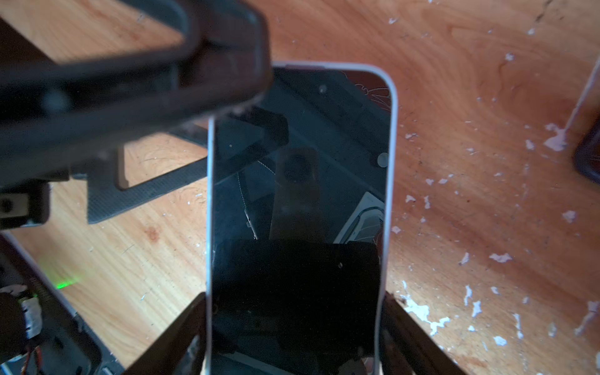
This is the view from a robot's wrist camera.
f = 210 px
Measured from the camera, the spot at pixel (453,93) is 145 mm away.
Looking through the camera, the phone @ (298,194) is about 90 mm away.
Out of the spot at pixel (293,341) and the worktop @ (470,97), closest to the camera is the spot at pixel (293,341).
